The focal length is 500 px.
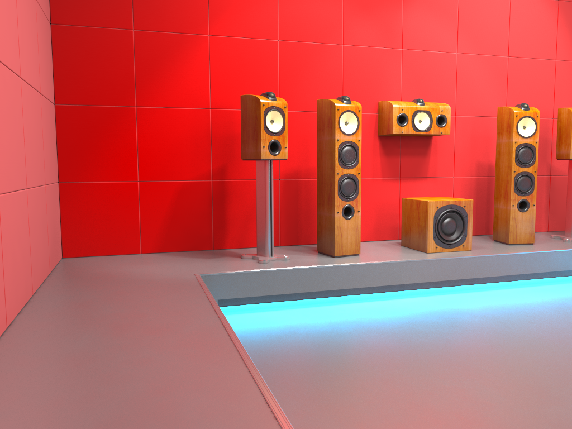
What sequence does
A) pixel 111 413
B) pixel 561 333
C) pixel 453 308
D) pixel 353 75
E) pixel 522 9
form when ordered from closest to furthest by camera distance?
1. pixel 111 413
2. pixel 561 333
3. pixel 453 308
4. pixel 353 75
5. pixel 522 9

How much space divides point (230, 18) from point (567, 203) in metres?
2.98

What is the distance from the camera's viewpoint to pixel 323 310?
2925 mm

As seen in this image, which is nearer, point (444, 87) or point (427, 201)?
point (427, 201)

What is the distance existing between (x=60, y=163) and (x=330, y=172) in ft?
5.77

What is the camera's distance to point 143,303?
2.18m

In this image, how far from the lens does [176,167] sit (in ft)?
11.3

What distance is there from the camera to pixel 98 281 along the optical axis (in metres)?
2.61

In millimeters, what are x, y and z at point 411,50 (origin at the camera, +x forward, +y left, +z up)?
(3879, -986, 1284)

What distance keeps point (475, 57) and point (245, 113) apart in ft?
7.01

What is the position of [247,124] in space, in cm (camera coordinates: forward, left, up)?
(310, 24, 56)

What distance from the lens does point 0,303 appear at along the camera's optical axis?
5.82ft

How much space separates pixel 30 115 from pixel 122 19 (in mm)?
1171

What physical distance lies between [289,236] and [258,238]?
1.79 ft

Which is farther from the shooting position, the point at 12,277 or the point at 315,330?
the point at 315,330

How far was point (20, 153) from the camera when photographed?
2.18 meters

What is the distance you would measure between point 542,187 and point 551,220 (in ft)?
1.04

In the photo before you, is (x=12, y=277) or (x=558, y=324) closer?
(x=12, y=277)

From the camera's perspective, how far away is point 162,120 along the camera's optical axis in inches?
133

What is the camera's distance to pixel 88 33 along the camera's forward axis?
320 centimetres

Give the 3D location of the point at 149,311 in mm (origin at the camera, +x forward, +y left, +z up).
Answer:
(2062, 566, -403)

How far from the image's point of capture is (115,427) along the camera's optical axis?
1.14 m

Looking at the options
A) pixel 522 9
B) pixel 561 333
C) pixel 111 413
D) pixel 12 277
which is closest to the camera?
pixel 111 413
